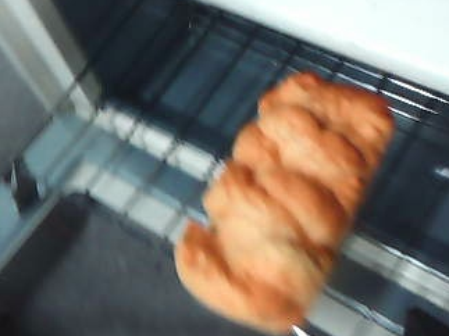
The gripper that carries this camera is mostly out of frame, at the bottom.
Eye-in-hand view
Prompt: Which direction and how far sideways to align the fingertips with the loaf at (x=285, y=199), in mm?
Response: Right 26 mm

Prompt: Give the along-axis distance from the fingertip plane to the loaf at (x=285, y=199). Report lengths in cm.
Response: 10.1 cm

